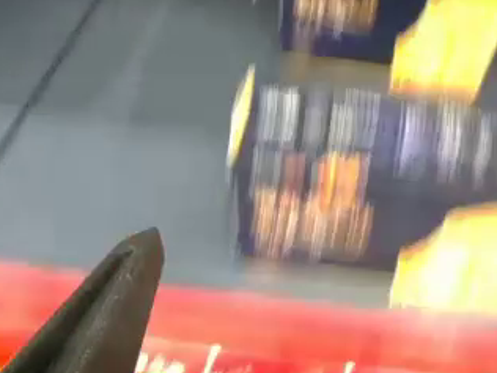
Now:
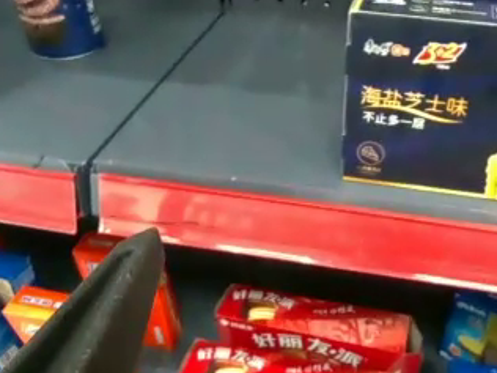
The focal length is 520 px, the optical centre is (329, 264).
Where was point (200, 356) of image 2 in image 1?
hidden
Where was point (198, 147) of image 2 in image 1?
[75, 220]
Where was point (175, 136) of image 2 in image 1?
[46, 202]
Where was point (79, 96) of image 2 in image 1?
out of view
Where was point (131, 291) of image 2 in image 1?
on the gripper
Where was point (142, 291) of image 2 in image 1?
on the gripper
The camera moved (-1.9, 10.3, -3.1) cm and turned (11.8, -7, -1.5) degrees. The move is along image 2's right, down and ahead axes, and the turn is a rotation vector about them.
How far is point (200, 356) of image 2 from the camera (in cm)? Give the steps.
Match in image 1: hidden, so can't triangulate
Depth ≈ 51.2 cm
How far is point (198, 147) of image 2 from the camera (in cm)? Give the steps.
Match in image 1: (75, 220)
Lens distortion: small
Corrected for the turn = (75, 220) rotated by (-11.8, 7, 1.5) degrees = (149, 322)
Parallax in y = 322 − 147 = 175 px
Pixels from centre = 322 − 264 = 58 px
Depth = (focal length × move down − pixels from centre × move ahead) / parallax = (520 × 10.3 − 58 × (-3.1)) / 175 = (5356 − (-179.8)) / 175 = 5535.8 / 175 = 31.6 cm
